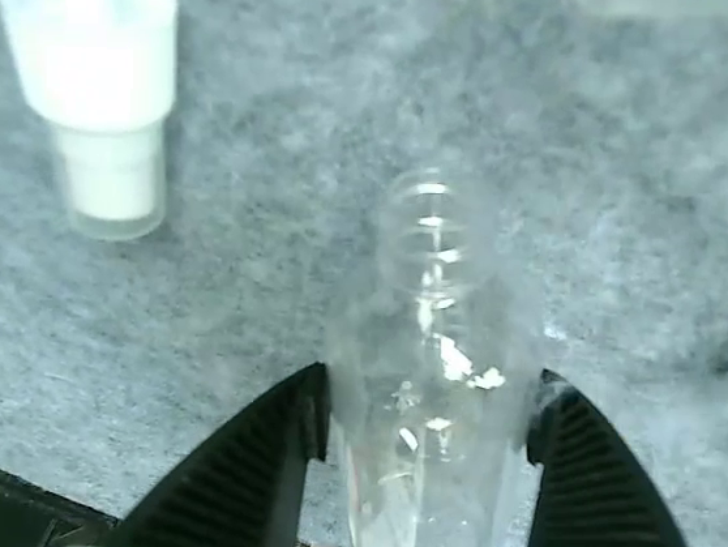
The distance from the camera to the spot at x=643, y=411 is 14.5 cm.
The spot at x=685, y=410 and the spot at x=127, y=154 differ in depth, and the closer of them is the spot at x=127, y=154.
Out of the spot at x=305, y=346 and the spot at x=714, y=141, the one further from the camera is the spot at x=305, y=346.
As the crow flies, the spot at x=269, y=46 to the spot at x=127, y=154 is 2.9 cm.
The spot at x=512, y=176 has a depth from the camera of 10.7 cm.
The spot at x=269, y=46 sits 9.8 cm from the camera.
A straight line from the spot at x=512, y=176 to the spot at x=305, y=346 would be 6.8 cm long.
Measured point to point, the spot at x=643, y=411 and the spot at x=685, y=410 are 1.0 cm apart.
